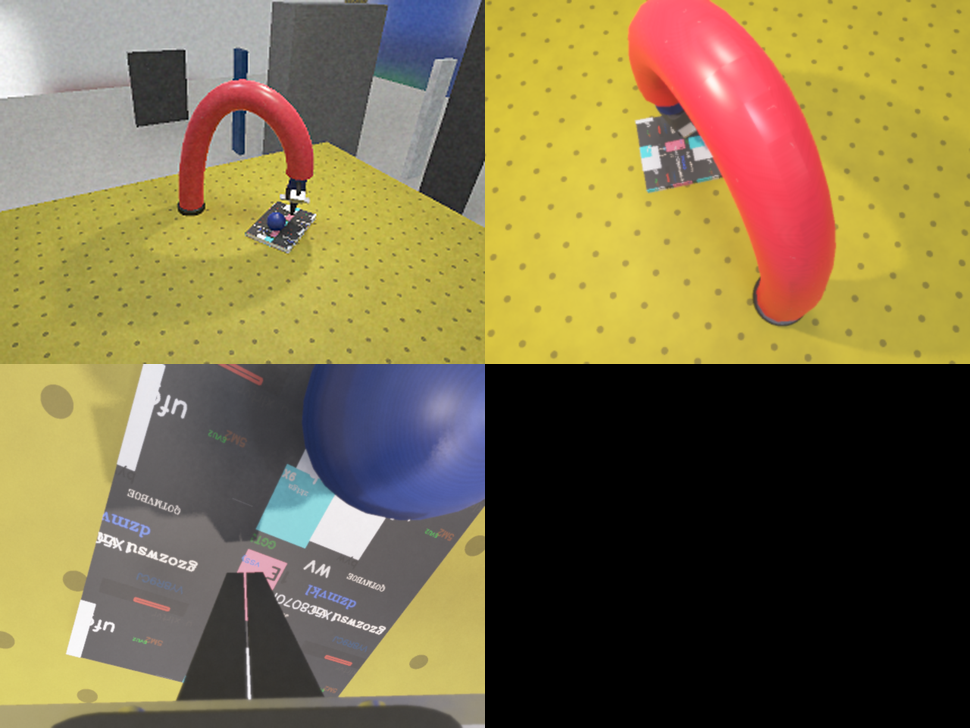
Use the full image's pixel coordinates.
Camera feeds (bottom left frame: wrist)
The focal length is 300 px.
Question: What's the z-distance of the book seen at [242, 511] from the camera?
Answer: ~11.6 centimeters

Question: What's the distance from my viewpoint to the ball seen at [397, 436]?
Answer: ~5.8 centimeters

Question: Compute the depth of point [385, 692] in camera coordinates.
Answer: ~18.8 centimeters

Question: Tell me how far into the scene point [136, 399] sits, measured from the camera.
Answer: ~9.8 centimeters

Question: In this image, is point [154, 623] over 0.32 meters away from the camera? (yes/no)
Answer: no

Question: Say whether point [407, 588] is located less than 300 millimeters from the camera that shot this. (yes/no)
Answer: yes

